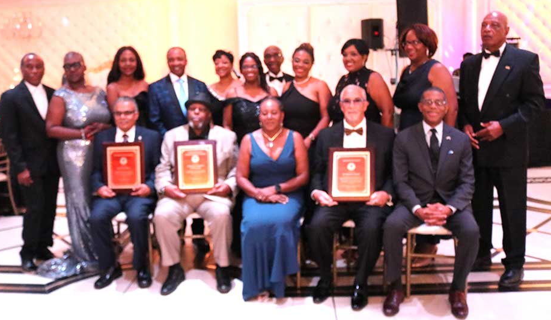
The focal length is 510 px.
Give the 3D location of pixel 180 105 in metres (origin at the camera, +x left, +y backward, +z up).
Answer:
(0.75, -4.07, 0.43)

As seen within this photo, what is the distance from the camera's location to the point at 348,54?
3.69 m

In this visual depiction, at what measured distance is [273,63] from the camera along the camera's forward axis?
4238 mm

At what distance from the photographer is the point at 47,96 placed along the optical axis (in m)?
4.00

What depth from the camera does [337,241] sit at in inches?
156

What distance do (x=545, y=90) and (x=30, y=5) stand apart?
916 cm

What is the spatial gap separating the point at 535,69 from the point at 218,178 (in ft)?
7.43

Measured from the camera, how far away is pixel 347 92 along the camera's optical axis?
11.2 ft

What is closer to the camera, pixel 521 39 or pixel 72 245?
pixel 72 245

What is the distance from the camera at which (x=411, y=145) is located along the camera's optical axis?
10.9 ft

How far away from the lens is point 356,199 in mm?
3383

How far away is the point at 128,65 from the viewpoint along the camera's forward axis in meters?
4.01

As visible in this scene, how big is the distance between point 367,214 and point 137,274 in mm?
1745

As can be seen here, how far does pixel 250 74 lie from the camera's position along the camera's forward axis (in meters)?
3.97

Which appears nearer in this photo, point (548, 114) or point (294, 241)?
point (294, 241)

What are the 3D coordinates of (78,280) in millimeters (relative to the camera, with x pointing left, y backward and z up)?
(1454, -3805, -887)

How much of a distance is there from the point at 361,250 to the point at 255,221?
0.70m

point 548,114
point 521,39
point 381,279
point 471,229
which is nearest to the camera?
point 471,229

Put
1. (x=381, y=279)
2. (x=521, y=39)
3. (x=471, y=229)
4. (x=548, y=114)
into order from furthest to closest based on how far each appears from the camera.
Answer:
(x=521, y=39) > (x=548, y=114) > (x=381, y=279) > (x=471, y=229)

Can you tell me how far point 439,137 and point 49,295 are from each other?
285 centimetres

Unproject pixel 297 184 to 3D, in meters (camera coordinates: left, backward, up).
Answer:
(-0.15, -3.57, -0.17)

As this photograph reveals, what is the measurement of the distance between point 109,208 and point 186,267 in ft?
2.56

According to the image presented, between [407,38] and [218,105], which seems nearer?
[407,38]
